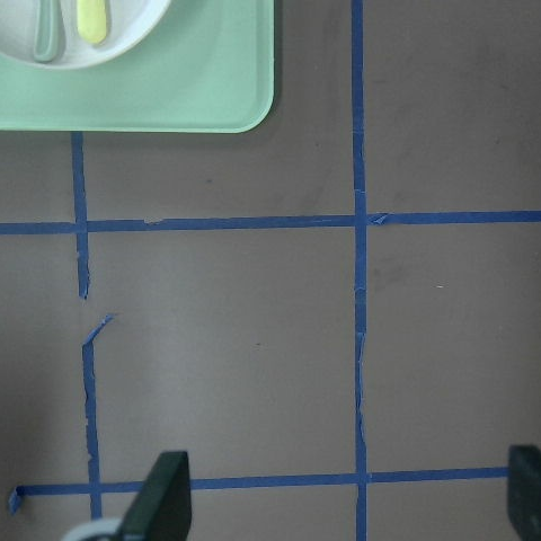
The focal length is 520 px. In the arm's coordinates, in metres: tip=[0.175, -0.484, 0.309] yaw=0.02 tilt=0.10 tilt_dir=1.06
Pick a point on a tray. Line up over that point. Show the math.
Tray: at (200, 73)
Where the gripper would land: (306, 329)
Gap right in the picture: about -0.088 m
Gap up in the picture: about 0.225 m
Picture right, in the arm's axes = (cos(yaw), sin(yaw)) = (cos(0.02), sin(0.02)) = (1.000, 0.020)
Picture up, in the arm's axes = (-sin(yaw), cos(yaw)) = (-0.020, 1.000)
Move = gap right * picture right + gap up * picture up = -0.088 * (1.000, 0.020) + 0.225 * (-0.020, 1.000) = (-0.092, 0.223) m
Goal = tip + move = (0.175, -0.484) + (-0.092, 0.223) = (0.083, -0.261) m
Length of the move = sqrt((-0.092)^2 + 0.223^2) = 0.241 m
Lined up to begin with (within 0.02 m)? 0.241 >= 0.02, so no
